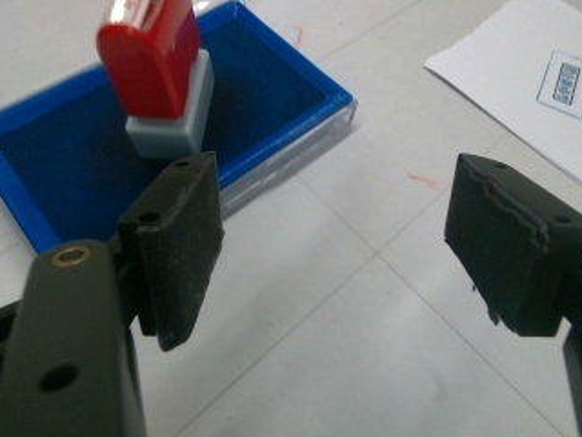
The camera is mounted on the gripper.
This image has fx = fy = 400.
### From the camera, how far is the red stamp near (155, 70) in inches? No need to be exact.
About 5 in.

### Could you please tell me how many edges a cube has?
12 edges

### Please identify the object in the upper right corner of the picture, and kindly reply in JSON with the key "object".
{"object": "sheet of white paper"}

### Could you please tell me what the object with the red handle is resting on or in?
The blue ink pad box

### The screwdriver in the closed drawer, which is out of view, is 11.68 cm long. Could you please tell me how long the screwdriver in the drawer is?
11.68 cm

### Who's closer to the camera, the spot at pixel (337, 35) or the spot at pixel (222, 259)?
The spot at pixel (222, 259).

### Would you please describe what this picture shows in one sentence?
A gripper's two dark jaws are open above a pale surface with thin lines, with a red stamp on a blue ink pad at the upper left and a white paper bearing a blue stamped mark at the upper right.

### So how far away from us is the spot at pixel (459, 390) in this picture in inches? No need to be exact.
About 5 in.

